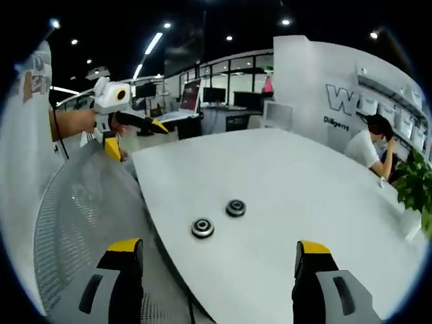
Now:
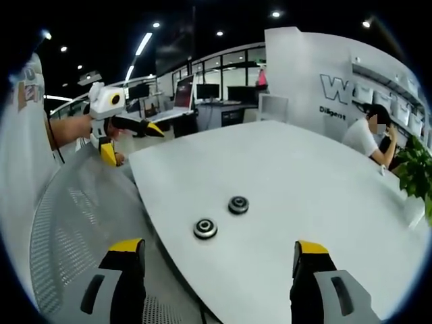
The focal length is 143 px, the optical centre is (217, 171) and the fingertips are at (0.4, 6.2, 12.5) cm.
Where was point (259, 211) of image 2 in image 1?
[257, 215]
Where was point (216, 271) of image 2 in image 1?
[211, 269]
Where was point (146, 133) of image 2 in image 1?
[150, 129]
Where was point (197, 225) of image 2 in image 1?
[195, 225]
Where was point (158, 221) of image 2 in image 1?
[158, 219]
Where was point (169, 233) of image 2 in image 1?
[168, 231]
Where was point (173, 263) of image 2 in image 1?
[170, 260]
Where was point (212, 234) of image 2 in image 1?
[209, 233]
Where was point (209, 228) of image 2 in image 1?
[206, 228]
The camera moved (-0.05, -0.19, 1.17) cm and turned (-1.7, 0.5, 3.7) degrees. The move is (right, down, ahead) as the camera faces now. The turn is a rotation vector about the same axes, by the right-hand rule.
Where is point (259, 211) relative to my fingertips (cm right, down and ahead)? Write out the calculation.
Same point in image 1: (257, 215)
Lens distortion: small
Corrected for the turn = (257, 215) rotated by (1.7, -0.5, -3.7) degrees = (258, 208)
Disparity in y = 208 - 211 = -3 px, too small to triangulate
Depth: about 28.8 cm
Right of the camera: about 9.0 cm
Down from the camera: about 8.6 cm
Offset = (right, down, depth) - fingertips = (9.0, 8.6, 28.8) - (0.4, 6.2, 12.5) = (8.6, 2.4, 16.3) cm
Between the fingers? no
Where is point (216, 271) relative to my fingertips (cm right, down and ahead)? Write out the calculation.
Same point in image 1: (211, 269)
Lens distortion: too large to triangulate
Depth: about 17.9 cm
Right of the camera: about -0.2 cm
Down from the camera: about 15.2 cm
Offset = (right, down, depth) - fingertips = (-0.2, 15.2, 17.9) - (0.4, 6.2, 12.5) = (-0.6, 9.0, 5.4) cm
Between the fingers? no
